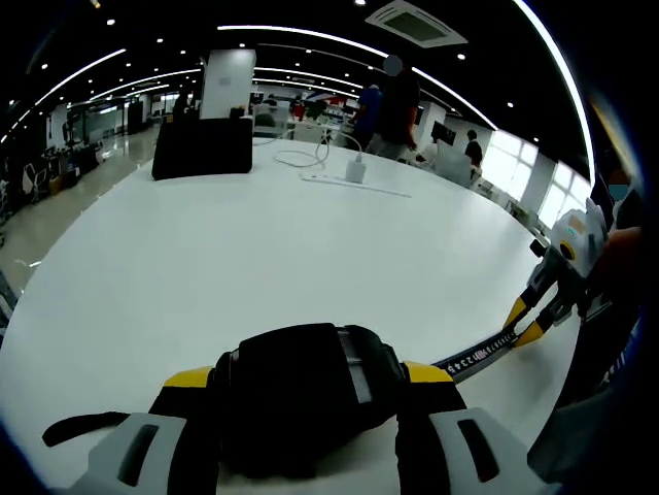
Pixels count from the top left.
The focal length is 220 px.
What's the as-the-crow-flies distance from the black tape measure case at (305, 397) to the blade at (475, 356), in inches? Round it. 8
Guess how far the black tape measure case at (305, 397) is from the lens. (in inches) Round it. 2
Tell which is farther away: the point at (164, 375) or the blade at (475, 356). blade at (475, 356)
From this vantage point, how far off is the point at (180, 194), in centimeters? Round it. 31
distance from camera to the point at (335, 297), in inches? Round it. 8
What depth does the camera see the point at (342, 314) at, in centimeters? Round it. 19
